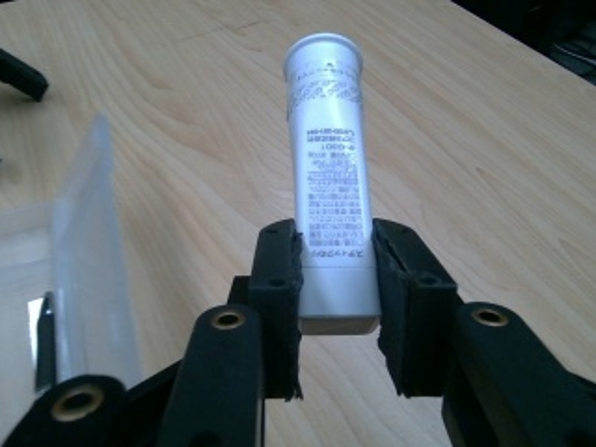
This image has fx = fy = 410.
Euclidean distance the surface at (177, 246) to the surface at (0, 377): 10.8 centimeters.
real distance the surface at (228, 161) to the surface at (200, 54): 13.9 centimeters.
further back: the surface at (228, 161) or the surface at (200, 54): The surface at (200, 54).
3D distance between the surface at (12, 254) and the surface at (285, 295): 24.0 centimeters.
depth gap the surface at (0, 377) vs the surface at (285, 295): 13.0 centimeters.
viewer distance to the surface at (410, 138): 31.5 centimeters.
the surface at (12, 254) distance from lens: 24.1 centimeters.
